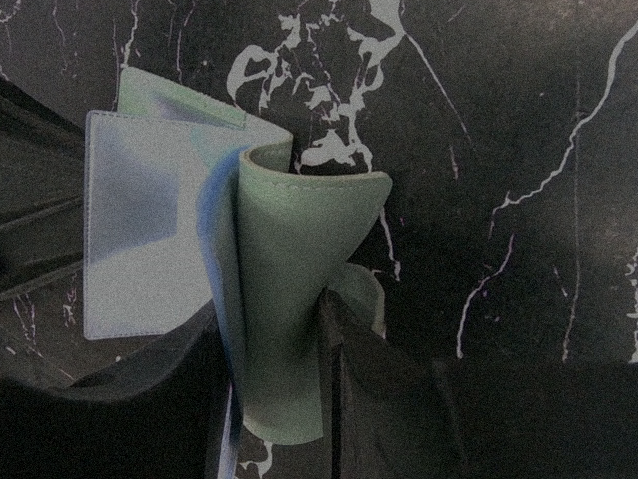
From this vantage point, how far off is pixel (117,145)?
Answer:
4.9 inches
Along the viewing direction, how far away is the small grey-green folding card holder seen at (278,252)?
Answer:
4.9 inches
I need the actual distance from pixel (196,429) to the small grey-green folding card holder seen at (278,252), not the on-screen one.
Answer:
2.0 inches
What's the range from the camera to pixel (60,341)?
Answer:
10.4 inches
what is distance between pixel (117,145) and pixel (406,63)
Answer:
3.3 inches
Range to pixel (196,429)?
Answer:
3.6 inches
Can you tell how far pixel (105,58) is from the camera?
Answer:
6.9 inches
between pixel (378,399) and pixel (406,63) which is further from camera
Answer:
Pixel (406,63)
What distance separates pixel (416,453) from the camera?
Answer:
2.0 inches
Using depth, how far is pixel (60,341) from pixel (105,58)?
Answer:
7.0 inches
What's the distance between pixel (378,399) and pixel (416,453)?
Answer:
0.4 inches
